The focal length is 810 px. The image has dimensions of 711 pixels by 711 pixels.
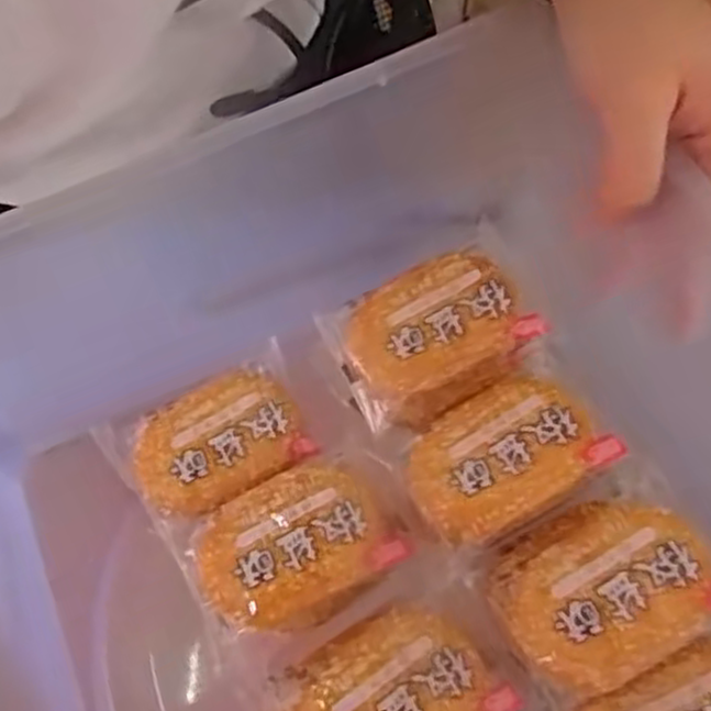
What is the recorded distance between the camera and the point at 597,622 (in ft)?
0.962

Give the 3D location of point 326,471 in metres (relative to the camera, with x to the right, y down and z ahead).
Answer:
(-0.012, 0.048, 0.332)

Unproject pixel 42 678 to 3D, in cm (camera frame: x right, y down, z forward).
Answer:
(-12.0, 12.4, 30.3)

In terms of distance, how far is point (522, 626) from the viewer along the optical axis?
0.989 feet

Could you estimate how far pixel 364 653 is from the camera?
0.300m

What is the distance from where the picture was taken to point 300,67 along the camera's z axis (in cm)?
38.8

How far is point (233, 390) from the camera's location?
1.183ft

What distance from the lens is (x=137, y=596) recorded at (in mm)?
356

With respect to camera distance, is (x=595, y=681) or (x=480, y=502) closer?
(x=595, y=681)

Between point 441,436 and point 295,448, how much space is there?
6.5 centimetres

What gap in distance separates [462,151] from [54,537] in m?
0.257

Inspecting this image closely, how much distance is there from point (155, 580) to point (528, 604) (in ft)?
0.544

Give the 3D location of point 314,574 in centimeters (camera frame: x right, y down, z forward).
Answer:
(-1.6, 8.5, 31.3)

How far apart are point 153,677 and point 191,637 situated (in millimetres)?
23

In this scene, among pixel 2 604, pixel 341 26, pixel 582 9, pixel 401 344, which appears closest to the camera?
pixel 582 9

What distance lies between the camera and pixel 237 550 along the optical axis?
318 millimetres

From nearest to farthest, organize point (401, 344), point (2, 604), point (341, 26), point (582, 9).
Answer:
point (582, 9)
point (2, 604)
point (401, 344)
point (341, 26)

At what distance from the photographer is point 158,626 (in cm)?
35.3

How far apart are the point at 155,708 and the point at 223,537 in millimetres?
84

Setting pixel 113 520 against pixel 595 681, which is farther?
pixel 113 520

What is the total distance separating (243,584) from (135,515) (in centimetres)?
8.2

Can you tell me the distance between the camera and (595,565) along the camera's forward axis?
0.994 ft

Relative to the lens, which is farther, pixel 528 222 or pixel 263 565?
pixel 528 222
